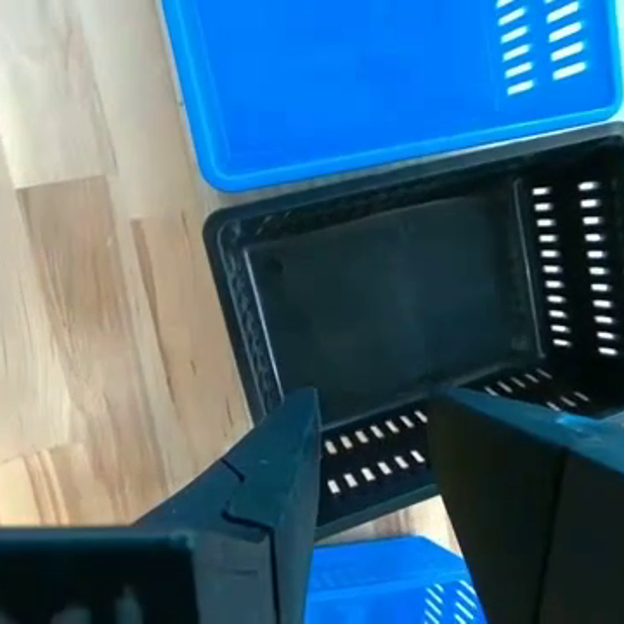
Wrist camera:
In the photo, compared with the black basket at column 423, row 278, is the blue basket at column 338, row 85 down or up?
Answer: Up
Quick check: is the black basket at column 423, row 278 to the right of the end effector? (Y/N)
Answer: Y
